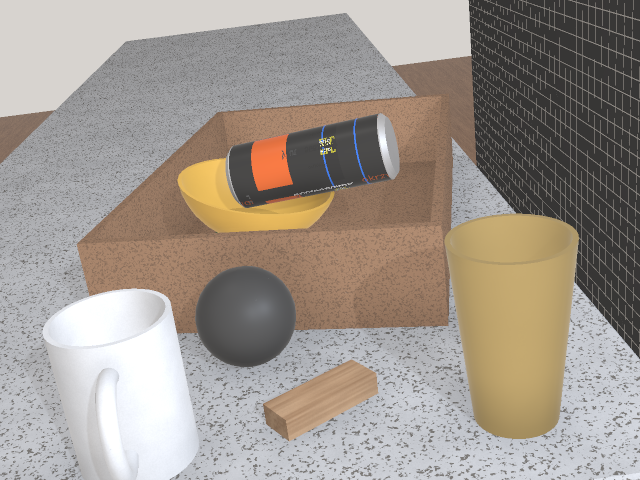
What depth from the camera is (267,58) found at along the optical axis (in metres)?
1.687

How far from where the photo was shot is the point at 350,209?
0.799 m

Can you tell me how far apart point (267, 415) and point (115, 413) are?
0.113m

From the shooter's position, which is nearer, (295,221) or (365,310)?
(365,310)

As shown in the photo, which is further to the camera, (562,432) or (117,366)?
(562,432)

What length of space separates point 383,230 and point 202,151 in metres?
0.354

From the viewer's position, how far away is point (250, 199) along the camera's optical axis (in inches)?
26.31

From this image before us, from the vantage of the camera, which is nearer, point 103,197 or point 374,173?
point 374,173

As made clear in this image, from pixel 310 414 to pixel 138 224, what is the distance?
0.278 metres

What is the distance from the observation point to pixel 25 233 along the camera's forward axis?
85.5 centimetres

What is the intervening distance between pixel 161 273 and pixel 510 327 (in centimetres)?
27.4

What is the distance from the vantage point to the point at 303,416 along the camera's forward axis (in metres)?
0.471

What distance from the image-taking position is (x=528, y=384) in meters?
0.429

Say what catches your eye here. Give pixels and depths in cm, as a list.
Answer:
- cup (514, 317): 41.1 cm
- can (313, 161): 64.1 cm

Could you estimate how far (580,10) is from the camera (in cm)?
143.5

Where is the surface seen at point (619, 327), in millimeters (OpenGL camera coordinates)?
(528, -154, -1453)

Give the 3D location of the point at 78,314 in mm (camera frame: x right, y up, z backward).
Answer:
(-136, -42, -464)

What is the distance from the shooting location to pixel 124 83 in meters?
1.612
